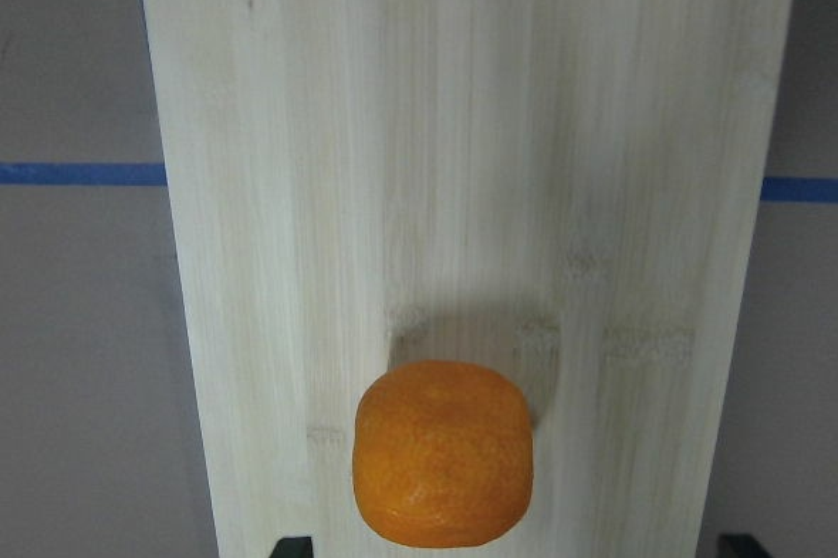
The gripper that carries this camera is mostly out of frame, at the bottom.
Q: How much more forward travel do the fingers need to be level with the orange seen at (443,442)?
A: 5.2 centimeters
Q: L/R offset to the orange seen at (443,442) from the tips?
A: 1.7 centimeters to the left
